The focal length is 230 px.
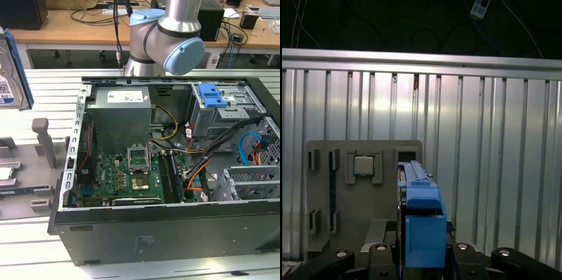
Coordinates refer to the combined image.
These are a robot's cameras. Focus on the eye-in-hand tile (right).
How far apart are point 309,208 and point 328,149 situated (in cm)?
11.8

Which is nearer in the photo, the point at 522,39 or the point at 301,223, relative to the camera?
the point at 301,223

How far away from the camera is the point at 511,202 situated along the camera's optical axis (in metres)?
0.441

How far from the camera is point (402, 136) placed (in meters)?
0.420

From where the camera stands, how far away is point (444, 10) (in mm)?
1241

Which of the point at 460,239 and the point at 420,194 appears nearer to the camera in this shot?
the point at 420,194

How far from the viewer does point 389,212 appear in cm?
41.3

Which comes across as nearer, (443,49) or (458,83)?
(458,83)

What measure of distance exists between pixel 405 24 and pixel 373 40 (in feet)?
0.621

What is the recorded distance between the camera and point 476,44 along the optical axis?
4.153 ft

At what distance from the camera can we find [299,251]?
0.405 m

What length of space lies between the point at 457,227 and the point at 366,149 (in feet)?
0.724

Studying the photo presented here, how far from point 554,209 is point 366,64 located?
43.9 centimetres

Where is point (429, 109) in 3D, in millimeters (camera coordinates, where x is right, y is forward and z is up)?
(14, 425, 56)

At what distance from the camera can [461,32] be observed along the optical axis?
1.255m

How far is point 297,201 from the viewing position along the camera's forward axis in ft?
1.324

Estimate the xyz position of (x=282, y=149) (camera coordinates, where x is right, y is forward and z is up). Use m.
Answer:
(-0.256, 0.403, -0.018)
